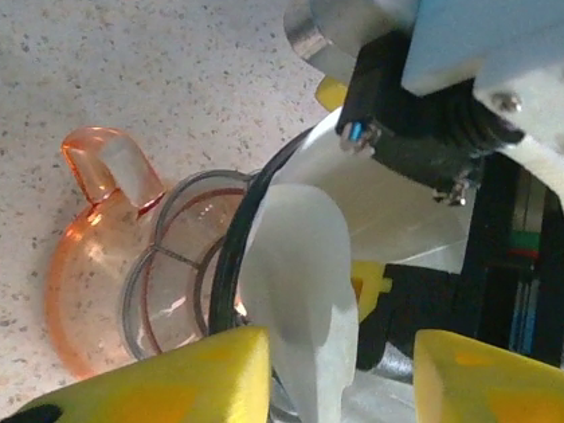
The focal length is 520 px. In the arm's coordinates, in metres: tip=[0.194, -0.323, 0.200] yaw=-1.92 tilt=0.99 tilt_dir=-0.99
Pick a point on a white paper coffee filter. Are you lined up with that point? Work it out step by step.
White paper coffee filter: pixel (309, 273)
Where the gripper would land, going straight down: (137, 332)
Error right in the image ≈ 0.000 m
Error up in the image ≈ 0.015 m
Image right, in the arm's axes = (cos(yaw), sin(yaw)) = (cos(-1.92), sin(-1.92)) = (-0.342, -0.940)
Image up, in the arm's axes = (-sin(yaw), cos(yaw)) = (0.940, -0.342)
Move = error right * image right + error up * image up = 0.000 * (-0.342, -0.940) + 0.015 * (0.940, -0.342) = (0.014, -0.005) m
Goal = tip + move = (0.194, -0.323) + (0.014, -0.005) = (0.208, -0.328) m
Length of the move = sqrt(0.014^2 + (-0.005)^2) = 0.015 m
Lined up (within 0.02 m)? 0.015 < 0.02, so yes
